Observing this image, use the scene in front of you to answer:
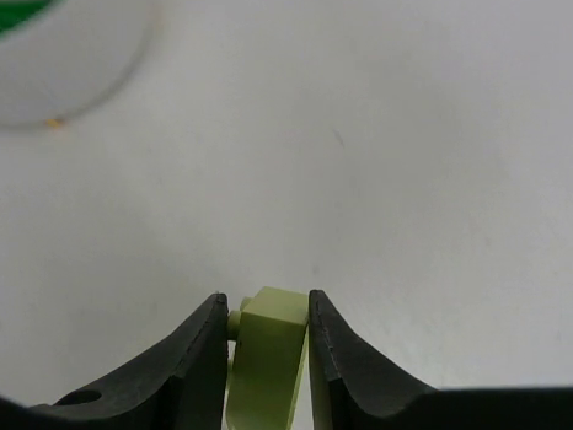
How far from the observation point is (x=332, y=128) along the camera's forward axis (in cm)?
30.2

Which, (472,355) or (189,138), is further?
(189,138)

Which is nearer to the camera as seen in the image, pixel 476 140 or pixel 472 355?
pixel 472 355

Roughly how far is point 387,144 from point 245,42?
4.38 inches

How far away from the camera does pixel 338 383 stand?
0.08 meters

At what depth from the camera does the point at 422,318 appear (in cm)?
27.7

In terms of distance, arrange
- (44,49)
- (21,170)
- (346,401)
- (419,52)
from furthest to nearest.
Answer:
(419,52) → (21,170) → (44,49) → (346,401)

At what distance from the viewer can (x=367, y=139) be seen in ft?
0.99

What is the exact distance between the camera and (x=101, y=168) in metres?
0.29

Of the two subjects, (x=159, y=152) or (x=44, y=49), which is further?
(x=159, y=152)

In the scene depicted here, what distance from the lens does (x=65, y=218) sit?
0.935 feet

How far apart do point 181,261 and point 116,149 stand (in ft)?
0.26

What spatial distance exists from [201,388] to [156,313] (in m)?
0.19

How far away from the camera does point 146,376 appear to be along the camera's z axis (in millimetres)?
83

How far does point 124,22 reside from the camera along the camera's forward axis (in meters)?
0.25

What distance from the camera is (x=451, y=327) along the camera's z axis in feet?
0.91

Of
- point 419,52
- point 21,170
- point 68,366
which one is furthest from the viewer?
point 419,52

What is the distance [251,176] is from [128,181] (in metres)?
0.07

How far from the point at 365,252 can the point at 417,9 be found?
0.17 m

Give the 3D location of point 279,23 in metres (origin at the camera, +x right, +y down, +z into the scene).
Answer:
(-0.004, -0.122, 0.318)

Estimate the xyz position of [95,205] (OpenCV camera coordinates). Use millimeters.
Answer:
(-113, -5, 287)

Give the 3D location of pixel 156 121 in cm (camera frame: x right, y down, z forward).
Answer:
(-7.9, -5.7, 30.0)
